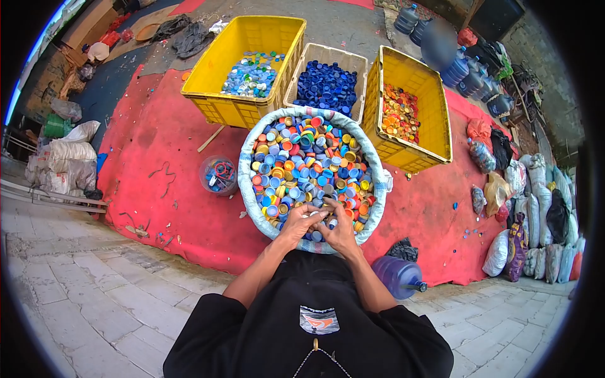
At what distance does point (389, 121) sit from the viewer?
0.94 metres

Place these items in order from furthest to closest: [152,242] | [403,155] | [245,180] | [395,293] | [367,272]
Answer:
[152,242]
[395,293]
[403,155]
[245,180]
[367,272]

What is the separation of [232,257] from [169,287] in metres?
0.60

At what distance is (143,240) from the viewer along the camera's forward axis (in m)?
1.24

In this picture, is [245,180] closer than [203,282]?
Yes

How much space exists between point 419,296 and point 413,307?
0.26 meters

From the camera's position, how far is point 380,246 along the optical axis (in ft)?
4.30

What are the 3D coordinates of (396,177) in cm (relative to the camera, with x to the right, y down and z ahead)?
(81.1, -10.2, 140.8)

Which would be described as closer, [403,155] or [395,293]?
[403,155]

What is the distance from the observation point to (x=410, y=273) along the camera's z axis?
936 millimetres

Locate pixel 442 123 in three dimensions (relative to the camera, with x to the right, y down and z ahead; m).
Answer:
(0.775, -0.352, 0.762)

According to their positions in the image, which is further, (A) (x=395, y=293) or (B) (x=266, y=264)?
(A) (x=395, y=293)

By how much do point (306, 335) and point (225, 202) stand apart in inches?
49.76

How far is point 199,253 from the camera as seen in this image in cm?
130.1

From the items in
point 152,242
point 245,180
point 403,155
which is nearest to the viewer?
point 245,180

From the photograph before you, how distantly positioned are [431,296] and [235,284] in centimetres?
140.2

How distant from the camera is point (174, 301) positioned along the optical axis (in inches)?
25.44

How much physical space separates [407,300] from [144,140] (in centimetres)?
247.1

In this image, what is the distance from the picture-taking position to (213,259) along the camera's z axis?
1287 mm

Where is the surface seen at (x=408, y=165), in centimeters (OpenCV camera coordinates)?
(59.2, -13.0, 89.3)

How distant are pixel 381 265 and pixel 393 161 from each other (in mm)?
704

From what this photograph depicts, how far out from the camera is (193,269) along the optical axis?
1.11 m

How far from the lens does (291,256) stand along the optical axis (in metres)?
0.56
